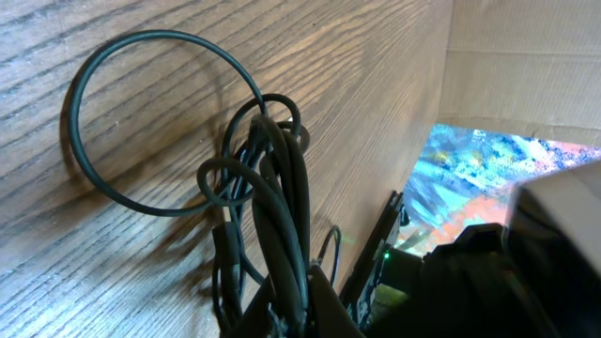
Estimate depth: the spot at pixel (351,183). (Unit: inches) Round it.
15 inches.
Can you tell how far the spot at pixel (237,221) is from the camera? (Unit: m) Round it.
0.19 metres.
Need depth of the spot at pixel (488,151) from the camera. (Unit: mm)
882 millimetres.
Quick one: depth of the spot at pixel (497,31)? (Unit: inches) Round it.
27 inches.
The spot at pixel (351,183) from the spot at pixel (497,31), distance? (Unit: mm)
583 millimetres.
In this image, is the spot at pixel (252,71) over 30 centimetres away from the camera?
No.
